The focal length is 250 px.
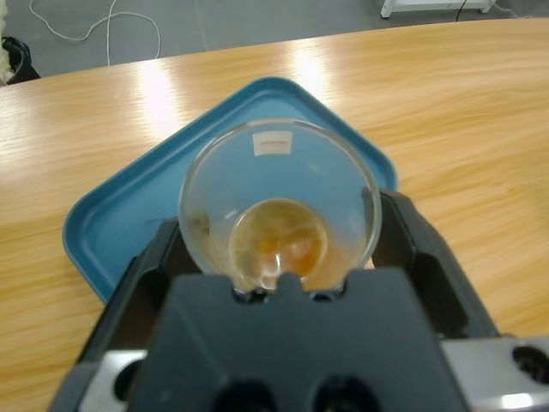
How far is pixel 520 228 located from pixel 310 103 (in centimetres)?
22.1

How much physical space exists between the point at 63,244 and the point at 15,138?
0.416 feet

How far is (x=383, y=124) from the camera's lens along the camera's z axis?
25.1 centimetres

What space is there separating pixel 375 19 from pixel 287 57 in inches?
62.04

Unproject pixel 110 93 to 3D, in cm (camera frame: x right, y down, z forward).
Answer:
(-16.4, -12.4, 24.3)

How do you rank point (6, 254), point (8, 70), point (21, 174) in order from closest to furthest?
point (6, 254), point (21, 174), point (8, 70)

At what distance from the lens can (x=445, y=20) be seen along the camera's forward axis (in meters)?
1.382

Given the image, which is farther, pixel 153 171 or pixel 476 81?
pixel 476 81

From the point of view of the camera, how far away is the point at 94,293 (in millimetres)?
185

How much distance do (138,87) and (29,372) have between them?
0.250 metres

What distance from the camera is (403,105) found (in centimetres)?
26.0

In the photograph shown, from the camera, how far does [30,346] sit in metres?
0.171

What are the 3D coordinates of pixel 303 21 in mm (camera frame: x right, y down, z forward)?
(125, -1096, 1379)

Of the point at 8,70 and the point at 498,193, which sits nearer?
the point at 498,193

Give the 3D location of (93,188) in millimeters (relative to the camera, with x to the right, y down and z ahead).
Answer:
(-155, -28, 211)

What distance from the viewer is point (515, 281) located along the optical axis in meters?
0.206

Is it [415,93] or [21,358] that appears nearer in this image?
[21,358]

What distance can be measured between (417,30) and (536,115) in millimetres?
164

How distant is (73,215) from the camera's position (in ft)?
0.627

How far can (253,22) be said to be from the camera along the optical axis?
1.356 metres

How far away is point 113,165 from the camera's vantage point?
0.720 feet

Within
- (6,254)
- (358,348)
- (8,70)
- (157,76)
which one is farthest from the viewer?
(8,70)

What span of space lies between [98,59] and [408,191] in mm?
1611
